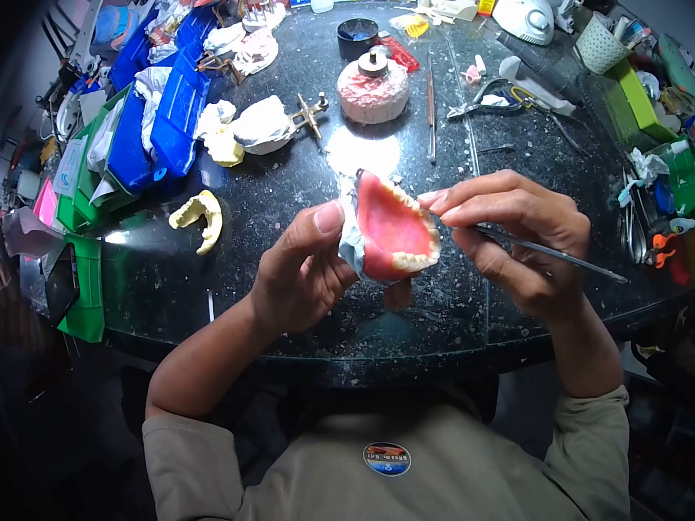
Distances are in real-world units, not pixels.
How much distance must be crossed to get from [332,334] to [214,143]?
0.823ft

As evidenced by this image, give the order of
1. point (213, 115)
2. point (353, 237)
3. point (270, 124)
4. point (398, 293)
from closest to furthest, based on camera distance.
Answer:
point (353, 237), point (398, 293), point (270, 124), point (213, 115)

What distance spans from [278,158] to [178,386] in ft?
0.868

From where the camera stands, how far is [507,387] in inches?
34.91

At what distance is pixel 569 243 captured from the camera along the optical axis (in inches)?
4.25

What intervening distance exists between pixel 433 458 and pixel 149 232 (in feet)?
1.408

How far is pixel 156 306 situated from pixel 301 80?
34.5 centimetres

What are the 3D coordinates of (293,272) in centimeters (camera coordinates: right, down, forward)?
(-2.9, 0.7, 14.3)

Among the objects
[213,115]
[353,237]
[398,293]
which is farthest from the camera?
[213,115]

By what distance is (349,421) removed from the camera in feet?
0.961

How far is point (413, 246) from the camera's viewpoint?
15.5 cm

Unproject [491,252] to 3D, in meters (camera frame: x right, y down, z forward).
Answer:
(0.077, -0.004, 0.130)

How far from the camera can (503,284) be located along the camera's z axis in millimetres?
129

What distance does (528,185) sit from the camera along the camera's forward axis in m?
0.121

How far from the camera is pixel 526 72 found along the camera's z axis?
0.777 ft

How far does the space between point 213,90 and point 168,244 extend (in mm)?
223

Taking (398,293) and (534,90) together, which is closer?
(398,293)

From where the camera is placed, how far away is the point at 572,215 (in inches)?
4.13

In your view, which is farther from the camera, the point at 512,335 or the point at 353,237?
the point at 512,335

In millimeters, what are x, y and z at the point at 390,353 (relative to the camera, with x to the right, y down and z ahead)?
(42, 92, 252)

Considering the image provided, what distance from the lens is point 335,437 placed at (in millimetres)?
259

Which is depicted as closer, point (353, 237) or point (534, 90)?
point (353, 237)

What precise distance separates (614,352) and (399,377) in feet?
0.791
